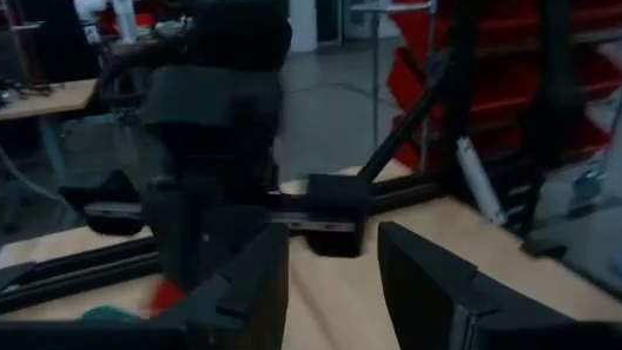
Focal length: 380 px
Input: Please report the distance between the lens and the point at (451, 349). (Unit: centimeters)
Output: 6.6cm
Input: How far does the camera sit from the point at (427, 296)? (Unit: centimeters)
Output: 7.5cm
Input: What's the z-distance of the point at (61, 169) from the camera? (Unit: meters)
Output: 2.340m
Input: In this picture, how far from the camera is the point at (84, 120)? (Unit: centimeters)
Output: 347.7cm
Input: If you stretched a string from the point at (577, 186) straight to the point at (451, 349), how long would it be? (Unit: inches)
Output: 105.1in
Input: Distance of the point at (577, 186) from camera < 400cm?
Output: yep
